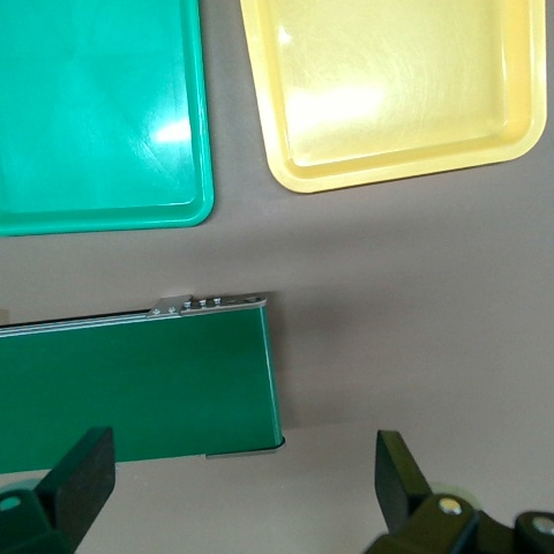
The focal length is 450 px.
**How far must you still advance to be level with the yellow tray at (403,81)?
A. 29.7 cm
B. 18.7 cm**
A. 29.7 cm

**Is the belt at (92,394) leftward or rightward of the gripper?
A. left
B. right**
A. left

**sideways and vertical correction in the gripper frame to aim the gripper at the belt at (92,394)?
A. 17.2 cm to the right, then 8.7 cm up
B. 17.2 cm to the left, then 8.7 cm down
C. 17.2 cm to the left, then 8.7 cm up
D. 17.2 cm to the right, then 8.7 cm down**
B. 17.2 cm to the left, then 8.7 cm down

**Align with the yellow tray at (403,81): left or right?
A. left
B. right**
B. right

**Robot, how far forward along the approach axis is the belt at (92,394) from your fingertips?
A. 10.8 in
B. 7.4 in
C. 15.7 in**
A. 10.8 in

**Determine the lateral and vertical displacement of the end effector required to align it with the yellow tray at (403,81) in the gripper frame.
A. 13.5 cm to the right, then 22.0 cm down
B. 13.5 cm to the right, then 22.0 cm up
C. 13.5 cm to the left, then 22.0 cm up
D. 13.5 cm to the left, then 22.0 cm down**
B. 13.5 cm to the right, then 22.0 cm up

